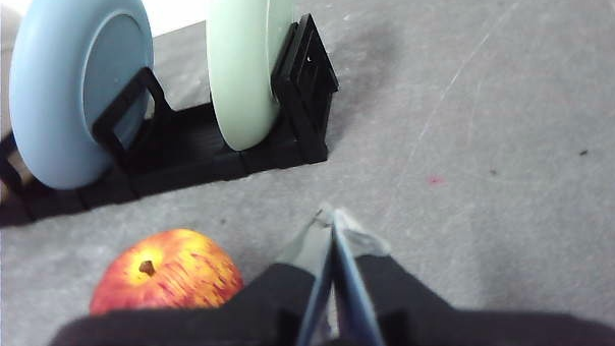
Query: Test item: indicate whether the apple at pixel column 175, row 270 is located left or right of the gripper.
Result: From what I can see, left.
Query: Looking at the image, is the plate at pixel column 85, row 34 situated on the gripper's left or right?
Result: Pretty sure it's left.
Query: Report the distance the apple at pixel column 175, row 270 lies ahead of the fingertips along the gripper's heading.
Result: It's 71 mm.
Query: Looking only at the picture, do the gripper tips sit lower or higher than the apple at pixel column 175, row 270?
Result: In the picture, the gripper tips appear higher than the apple at pixel column 175, row 270.
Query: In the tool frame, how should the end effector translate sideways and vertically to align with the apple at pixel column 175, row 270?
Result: The gripper should go 77 mm left and 73 mm down.
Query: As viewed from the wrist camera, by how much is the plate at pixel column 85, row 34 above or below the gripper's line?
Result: 16 mm up relative to the gripper axis.
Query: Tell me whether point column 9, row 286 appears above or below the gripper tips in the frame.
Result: Point column 9, row 286 appears below the gripper tips in the frame.
